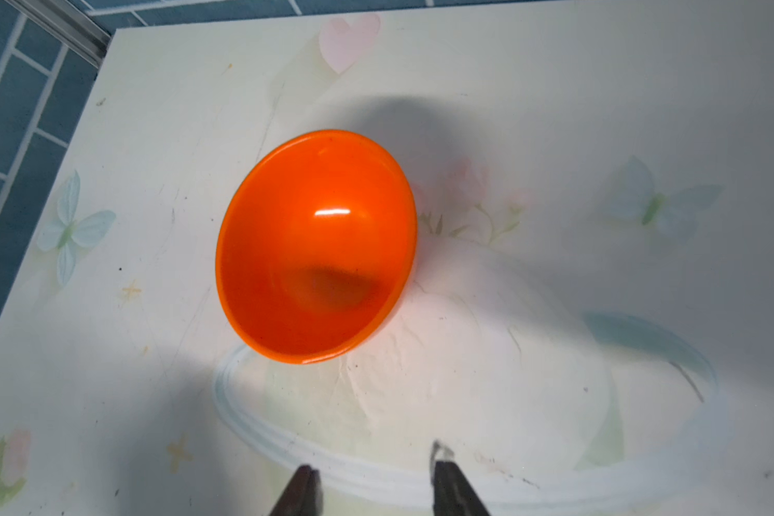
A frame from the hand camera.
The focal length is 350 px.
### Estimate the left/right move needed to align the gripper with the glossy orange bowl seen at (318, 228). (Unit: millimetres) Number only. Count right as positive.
-32

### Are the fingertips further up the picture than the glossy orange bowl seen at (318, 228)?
no

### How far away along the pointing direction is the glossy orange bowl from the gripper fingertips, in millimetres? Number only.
149

